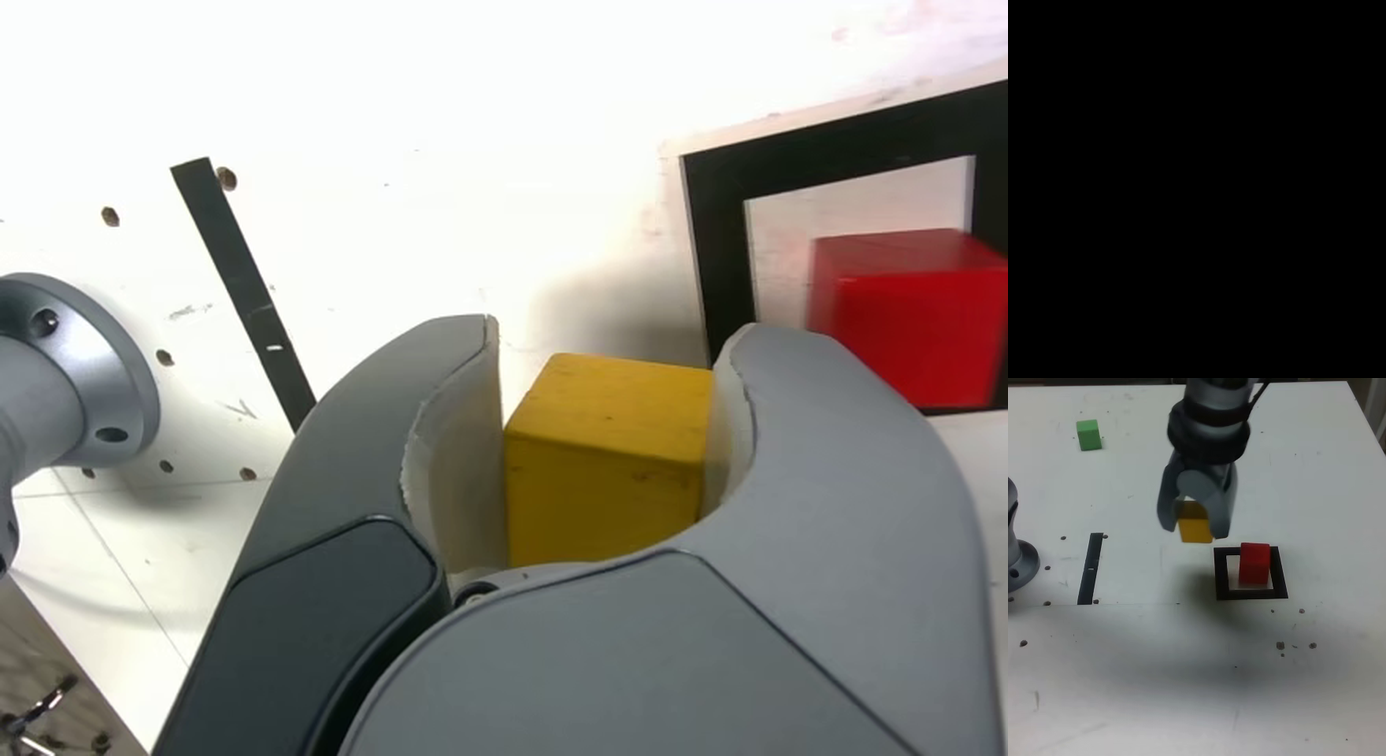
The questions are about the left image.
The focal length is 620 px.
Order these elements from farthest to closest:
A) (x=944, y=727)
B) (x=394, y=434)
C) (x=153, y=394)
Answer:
(x=153, y=394) > (x=394, y=434) > (x=944, y=727)

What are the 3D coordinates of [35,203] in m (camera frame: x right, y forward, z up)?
(-0.204, 0.267, 0.077)

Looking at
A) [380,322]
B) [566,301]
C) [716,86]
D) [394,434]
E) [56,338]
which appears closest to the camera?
[394,434]

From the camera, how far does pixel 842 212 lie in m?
0.19

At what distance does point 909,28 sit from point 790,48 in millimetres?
30

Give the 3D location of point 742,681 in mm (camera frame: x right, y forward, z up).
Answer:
(21, 51, -25)

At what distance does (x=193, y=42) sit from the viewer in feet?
0.71

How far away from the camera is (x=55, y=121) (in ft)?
0.81

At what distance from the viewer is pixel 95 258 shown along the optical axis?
0.896 feet

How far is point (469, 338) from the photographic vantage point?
108mm

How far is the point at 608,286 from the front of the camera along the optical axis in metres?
0.22

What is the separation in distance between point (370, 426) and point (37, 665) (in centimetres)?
257.0

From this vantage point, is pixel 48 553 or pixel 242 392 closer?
pixel 242 392

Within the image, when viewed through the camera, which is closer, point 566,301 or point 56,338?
point 566,301

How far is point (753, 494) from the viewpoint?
69 mm

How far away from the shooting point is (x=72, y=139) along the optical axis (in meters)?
0.25

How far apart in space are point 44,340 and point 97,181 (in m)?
0.08

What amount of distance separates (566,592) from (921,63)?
0.19 metres

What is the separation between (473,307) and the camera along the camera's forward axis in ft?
0.78

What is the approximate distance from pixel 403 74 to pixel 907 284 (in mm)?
166

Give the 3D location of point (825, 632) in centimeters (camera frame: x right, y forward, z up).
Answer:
(2.9, 5.5, -2.3)

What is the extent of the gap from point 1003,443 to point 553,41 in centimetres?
20.6

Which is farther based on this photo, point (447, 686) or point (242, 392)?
point (242, 392)
